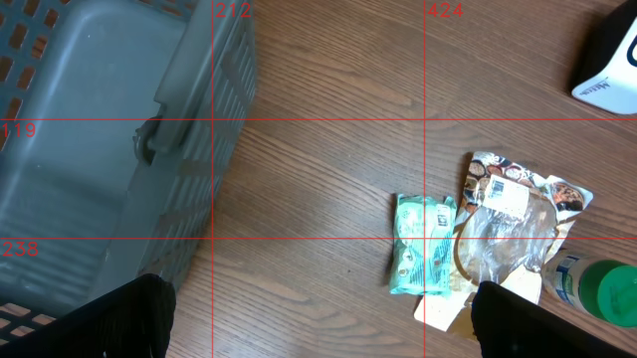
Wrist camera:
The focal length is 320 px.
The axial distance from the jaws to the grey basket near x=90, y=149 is 280 millimeters.
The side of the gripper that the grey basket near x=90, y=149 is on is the left.
